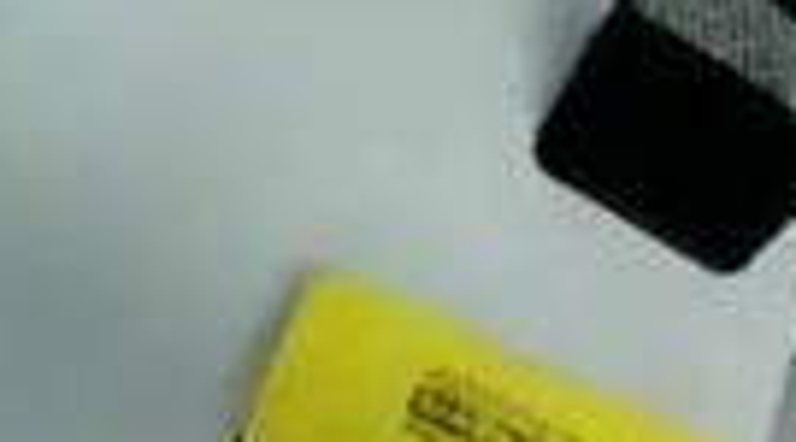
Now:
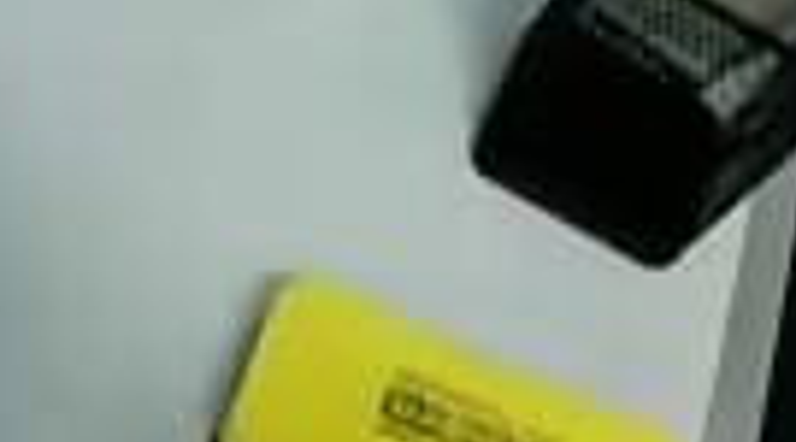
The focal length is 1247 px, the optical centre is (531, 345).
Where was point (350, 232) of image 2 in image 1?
[396, 228]
